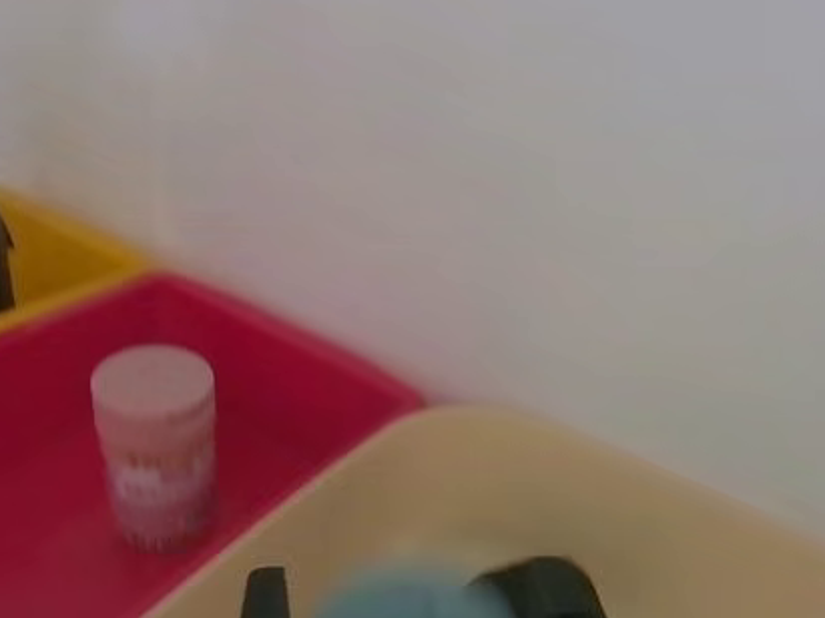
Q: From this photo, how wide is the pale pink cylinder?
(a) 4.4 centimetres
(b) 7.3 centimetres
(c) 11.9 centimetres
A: a
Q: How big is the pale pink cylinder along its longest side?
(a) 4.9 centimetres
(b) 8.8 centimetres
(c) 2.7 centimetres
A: b
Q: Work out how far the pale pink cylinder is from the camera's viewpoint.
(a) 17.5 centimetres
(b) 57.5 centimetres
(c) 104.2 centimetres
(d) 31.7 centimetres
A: d
